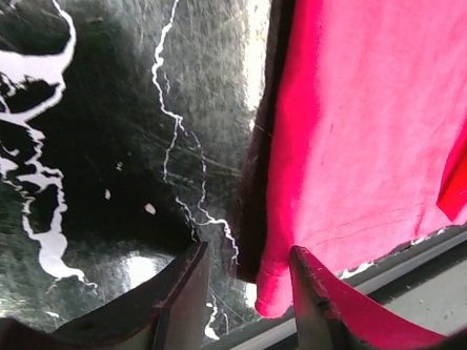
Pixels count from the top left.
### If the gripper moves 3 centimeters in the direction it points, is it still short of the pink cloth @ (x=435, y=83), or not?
Yes.

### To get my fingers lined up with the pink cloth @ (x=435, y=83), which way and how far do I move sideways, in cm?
right by 7.6

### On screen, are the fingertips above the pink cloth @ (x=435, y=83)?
No.

